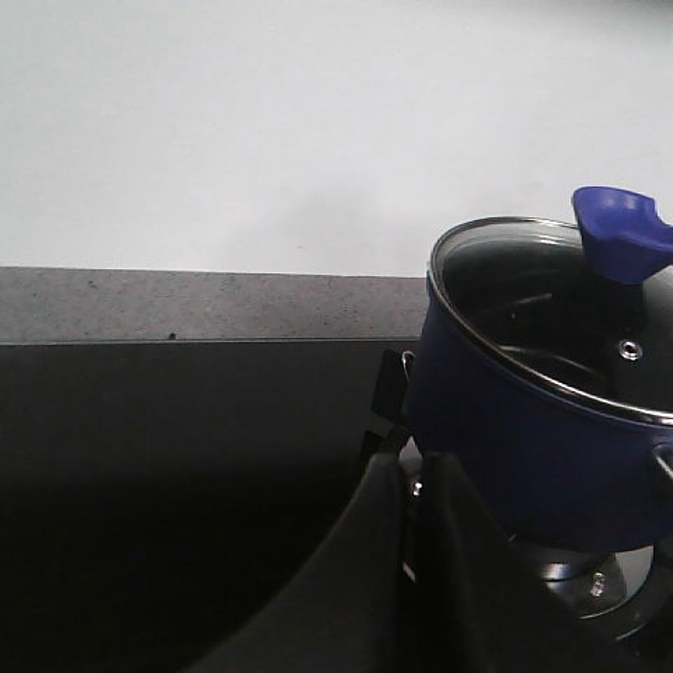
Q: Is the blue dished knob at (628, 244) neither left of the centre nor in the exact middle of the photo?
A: yes
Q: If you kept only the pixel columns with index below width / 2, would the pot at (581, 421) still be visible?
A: no
